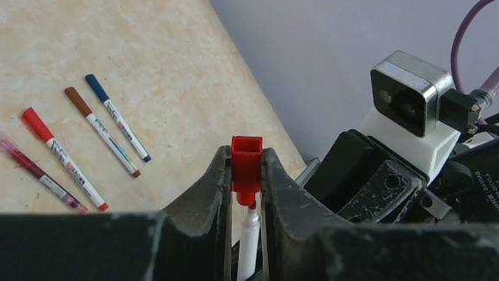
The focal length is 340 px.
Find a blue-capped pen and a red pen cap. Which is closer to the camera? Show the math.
Blue-capped pen: at (90, 78), depth ≈ 44.6 cm
Red pen cap: at (31, 119), depth ≈ 36.1 cm
Depths: 36.1 < 44.6
Answer: red pen cap
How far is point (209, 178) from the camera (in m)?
0.11
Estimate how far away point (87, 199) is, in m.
0.37
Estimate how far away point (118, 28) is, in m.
0.54
